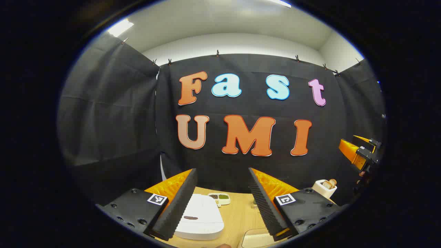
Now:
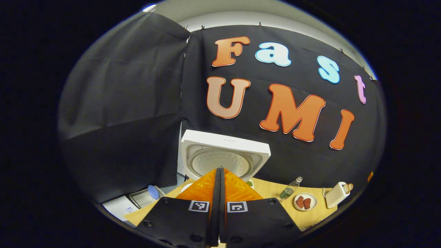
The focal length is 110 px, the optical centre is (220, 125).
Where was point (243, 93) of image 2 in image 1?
[204, 127]
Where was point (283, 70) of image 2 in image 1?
[235, 100]
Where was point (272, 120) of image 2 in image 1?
[231, 145]
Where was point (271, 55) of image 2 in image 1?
[224, 88]
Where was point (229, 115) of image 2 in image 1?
[197, 146]
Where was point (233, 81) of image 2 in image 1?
[195, 118]
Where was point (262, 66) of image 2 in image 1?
[217, 100]
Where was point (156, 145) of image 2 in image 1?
[143, 176]
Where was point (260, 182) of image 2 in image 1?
[237, 195]
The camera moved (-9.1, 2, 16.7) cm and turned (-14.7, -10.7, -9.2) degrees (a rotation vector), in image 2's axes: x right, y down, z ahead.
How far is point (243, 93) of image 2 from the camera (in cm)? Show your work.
In image 1: (204, 127)
Lens distortion: too large to triangulate
Depth ≈ 66.1 cm
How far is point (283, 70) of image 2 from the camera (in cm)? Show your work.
In image 1: (235, 100)
Lens distortion: too large to triangulate
Depth ≈ 50.7 cm
